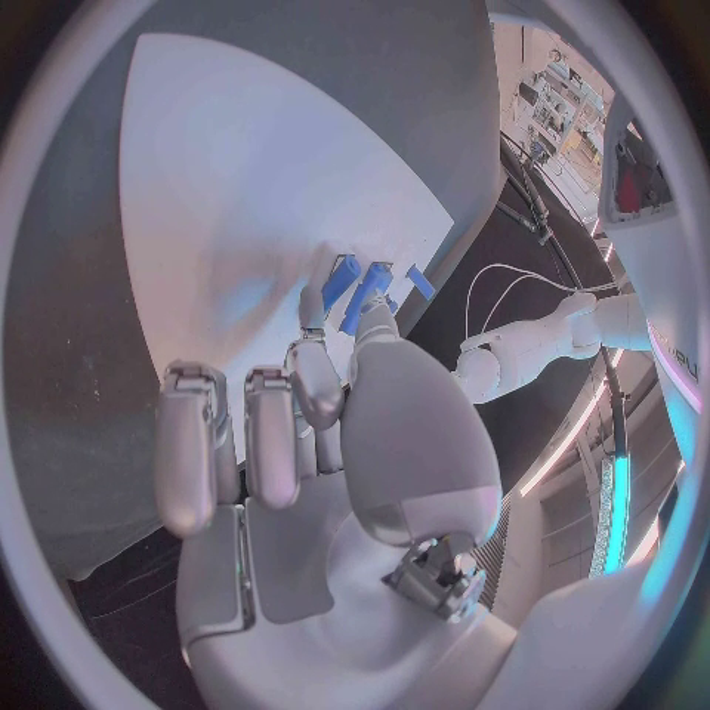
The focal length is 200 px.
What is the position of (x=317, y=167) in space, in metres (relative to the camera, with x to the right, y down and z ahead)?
(-0.016, -0.078, 0.086)

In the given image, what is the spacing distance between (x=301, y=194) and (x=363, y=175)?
47mm

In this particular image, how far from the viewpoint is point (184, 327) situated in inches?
3.35

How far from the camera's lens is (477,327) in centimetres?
66.6

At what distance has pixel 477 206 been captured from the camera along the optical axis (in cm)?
33.6

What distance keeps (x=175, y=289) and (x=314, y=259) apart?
8.8 cm

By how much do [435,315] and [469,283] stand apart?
17.7 cm

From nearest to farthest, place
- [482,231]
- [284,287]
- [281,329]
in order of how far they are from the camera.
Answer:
[284,287], [281,329], [482,231]

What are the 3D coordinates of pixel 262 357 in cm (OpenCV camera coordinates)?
(-7.2, 0.2, 15.9)

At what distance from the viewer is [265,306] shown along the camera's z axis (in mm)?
126

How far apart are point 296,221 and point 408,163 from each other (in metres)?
0.105

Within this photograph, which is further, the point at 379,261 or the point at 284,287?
the point at 379,261

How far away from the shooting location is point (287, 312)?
14.8cm

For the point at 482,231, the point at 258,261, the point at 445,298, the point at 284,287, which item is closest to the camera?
the point at 258,261

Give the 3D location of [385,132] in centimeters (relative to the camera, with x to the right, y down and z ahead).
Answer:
(2.4, -11.4, 9.6)

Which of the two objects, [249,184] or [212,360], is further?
[212,360]

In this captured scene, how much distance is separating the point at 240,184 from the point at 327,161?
48mm

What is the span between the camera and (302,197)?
93 mm

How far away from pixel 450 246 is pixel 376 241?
1.000 feet

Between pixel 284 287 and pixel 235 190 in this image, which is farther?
pixel 284 287

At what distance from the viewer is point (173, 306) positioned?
0.074 m

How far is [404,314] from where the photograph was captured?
48.9 cm

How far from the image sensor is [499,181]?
1.132ft
